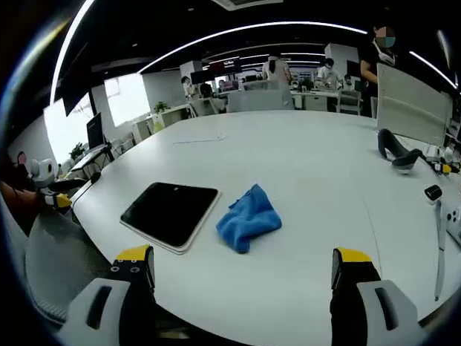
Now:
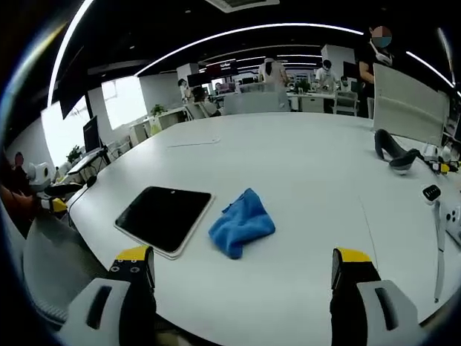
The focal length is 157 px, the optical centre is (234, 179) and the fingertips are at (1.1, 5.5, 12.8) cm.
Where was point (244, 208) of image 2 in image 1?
[251, 203]
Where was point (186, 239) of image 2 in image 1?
[194, 234]
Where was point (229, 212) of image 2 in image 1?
[236, 208]
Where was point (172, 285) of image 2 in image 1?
[177, 281]
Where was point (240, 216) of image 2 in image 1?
[247, 211]
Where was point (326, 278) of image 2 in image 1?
[326, 278]
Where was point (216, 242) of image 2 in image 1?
[224, 236]
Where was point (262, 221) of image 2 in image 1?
[269, 217]
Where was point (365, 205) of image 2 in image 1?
[368, 204]
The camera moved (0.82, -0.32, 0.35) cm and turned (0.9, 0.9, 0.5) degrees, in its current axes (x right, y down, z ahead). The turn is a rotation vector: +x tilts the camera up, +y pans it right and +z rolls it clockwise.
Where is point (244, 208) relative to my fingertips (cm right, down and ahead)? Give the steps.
In image 1: (251, 203)
Lens distortion: small
Without the rotation = (251, 203) rotated by (-0.9, -0.9, -0.5) degrees = (249, 205)
Parallax in x = 249 - 244 = 5 px, too small to triangulate
Depth by eye ~ 25.7 cm
Right of the camera ~ 1.8 cm
Down from the camera ~ 4.7 cm
From the fingertips = (right, down, depth) - fingertips = (1.8, 4.7, 25.7) - (1.1, 5.5, 12.8) = (0.7, -0.8, 12.9) cm
Between the fingers? no
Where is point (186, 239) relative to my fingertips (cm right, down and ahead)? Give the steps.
In image 1: (194, 234)
Lens distortion: small
Without the rotation = (194, 234) rotated by (-0.9, -0.9, -0.5) degrees = (192, 237)
Parallax in x = 192 - 186 = 6 px, too small to triangulate
Depth by eye ~ 23.8 cm
Right of the camera ~ -7.9 cm
Down from the camera ~ 9.9 cm
From the fingertips = (right, down, depth) - fingertips = (-7.9, 9.9, 23.8) - (1.1, 5.5, 12.8) = (-9.0, 4.4, 11.0) cm
Between the fingers? no
